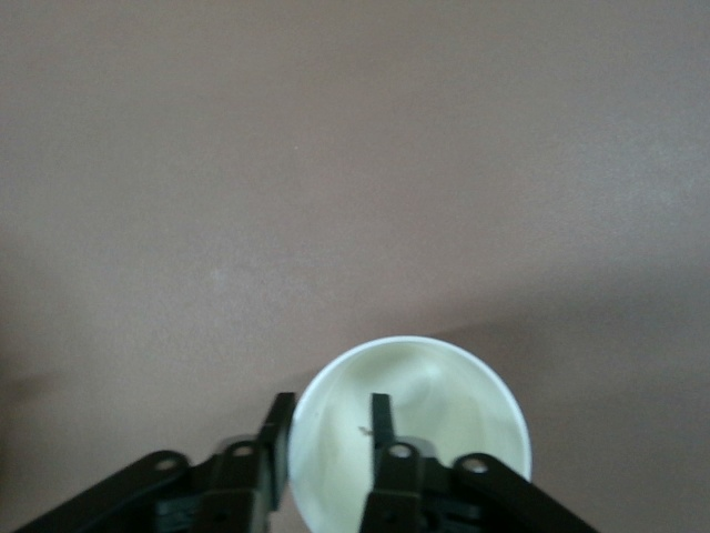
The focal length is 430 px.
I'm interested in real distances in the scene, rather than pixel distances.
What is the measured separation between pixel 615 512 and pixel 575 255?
0.407ft

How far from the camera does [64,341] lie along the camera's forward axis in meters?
0.239

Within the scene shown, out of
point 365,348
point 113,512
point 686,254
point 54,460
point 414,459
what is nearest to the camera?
point 113,512

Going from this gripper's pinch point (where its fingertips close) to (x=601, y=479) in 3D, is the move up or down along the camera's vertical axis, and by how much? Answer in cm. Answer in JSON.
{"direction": "down", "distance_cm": 3.8}

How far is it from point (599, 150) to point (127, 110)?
26.1 centimetres

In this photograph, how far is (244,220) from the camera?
23.4 cm

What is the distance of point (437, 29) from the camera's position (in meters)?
0.233

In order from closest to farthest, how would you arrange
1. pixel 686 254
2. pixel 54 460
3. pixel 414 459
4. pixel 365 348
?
pixel 414 459 → pixel 365 348 → pixel 686 254 → pixel 54 460

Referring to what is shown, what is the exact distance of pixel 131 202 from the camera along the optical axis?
242mm

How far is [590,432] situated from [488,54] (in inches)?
7.88

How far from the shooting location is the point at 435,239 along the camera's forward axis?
0.732 feet

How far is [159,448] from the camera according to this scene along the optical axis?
228 mm

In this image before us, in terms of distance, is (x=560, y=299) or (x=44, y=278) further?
(x=44, y=278)

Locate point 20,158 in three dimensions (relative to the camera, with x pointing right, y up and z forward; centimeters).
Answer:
(-19.9, 6.7, 25.1)

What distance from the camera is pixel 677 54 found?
0.219 m

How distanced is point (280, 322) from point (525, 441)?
0.437 feet

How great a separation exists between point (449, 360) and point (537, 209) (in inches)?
3.75

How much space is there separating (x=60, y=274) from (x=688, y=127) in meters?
0.346

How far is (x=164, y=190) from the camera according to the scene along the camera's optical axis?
0.240 meters

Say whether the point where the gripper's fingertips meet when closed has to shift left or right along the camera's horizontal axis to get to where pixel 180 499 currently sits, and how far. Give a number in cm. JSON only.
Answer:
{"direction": "left", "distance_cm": 3.4}

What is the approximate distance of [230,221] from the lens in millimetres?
235

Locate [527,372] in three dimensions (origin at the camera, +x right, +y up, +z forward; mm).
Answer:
(84, -50, 213)

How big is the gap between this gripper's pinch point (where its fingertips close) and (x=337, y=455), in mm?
18

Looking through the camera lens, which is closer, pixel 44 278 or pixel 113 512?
pixel 113 512

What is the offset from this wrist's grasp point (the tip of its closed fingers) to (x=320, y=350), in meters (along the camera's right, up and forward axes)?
(-0.010, 0.021, 0.060)

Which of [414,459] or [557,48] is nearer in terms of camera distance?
[414,459]

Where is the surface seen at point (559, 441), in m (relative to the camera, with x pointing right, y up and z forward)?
(0.098, -0.083, 0.208)
